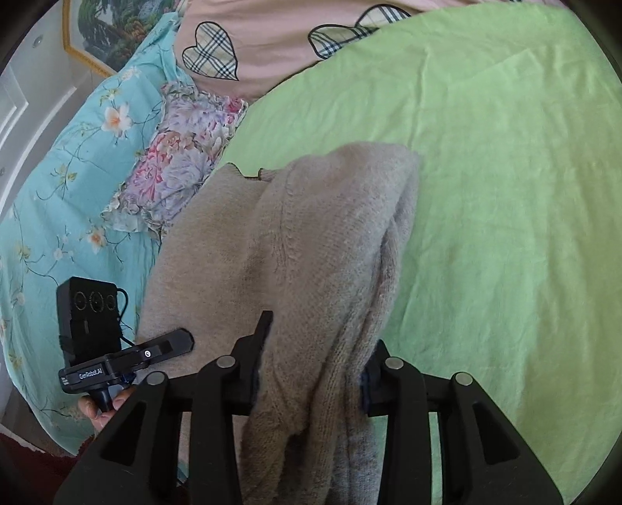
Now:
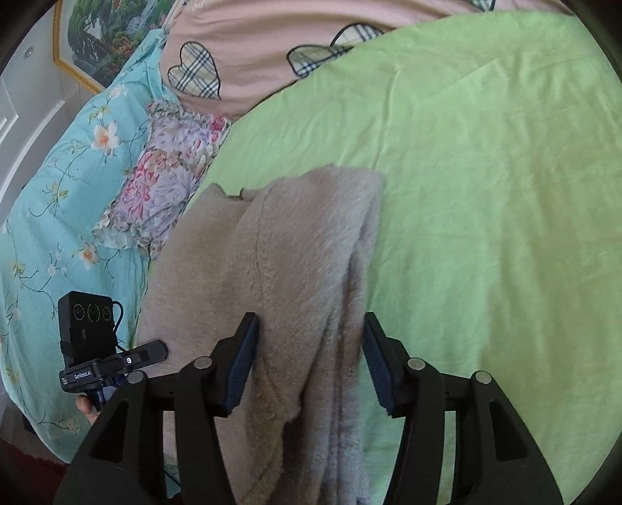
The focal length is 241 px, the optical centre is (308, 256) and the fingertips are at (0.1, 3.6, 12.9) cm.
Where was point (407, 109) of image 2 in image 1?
[441, 91]
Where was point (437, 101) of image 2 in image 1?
[473, 85]
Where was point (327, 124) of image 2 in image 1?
[354, 104]
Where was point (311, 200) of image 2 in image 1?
[340, 172]
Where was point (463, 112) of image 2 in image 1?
[500, 98]
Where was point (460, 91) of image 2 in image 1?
[495, 76]
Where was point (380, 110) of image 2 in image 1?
[412, 90]
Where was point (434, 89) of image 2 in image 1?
[468, 72]
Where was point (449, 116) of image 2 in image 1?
[486, 101]
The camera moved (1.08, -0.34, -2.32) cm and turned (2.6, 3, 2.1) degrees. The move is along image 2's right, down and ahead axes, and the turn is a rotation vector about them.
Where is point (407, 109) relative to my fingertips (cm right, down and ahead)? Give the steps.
Same point in image 1: (441, 91)
Lens distortion: too large to triangulate
Estimated depth ≈ 20.1 cm
Right of the camera ≈ 10.3 cm
Down from the camera ≈ -15.4 cm
From the fingertips = (right, down, depth) − fingertips = (10.3, -15.4, 20.1) − (0.1, 3.6, 12.9) = (10.2, -19.0, 7.2) cm
If I closed now, would that point be between the fingertips? no
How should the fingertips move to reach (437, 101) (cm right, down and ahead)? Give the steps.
Same point in image 1: (473, 85)
Lens distortion: too large to triangulate
Estimated depth ≈ 18.0 cm
Right of the camera ≈ 13.1 cm
Down from the camera ≈ -15.8 cm
From the fingertips = (right, down, depth) − fingertips = (13.1, -15.8, 18.0) − (0.1, 3.6, 12.9) = (13.0, -19.4, 5.1) cm
If I closed now, would that point be between the fingertips? no
